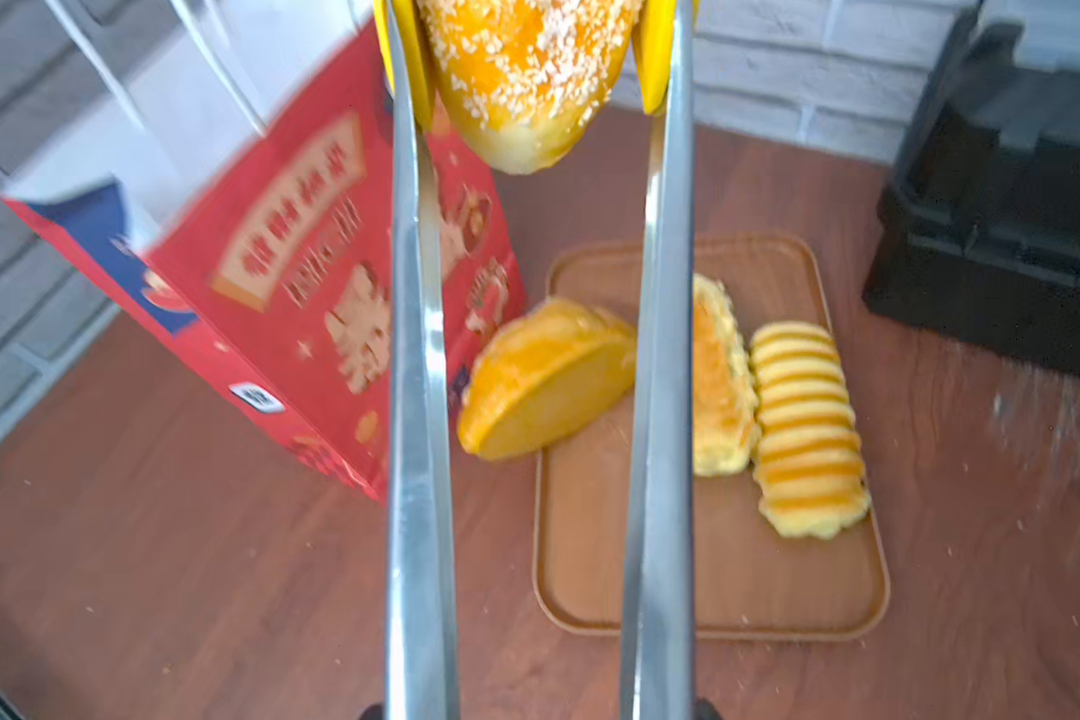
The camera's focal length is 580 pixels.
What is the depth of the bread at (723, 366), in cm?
41.6
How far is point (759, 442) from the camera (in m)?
0.389
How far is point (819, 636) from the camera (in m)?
0.359
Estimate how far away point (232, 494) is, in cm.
46.9
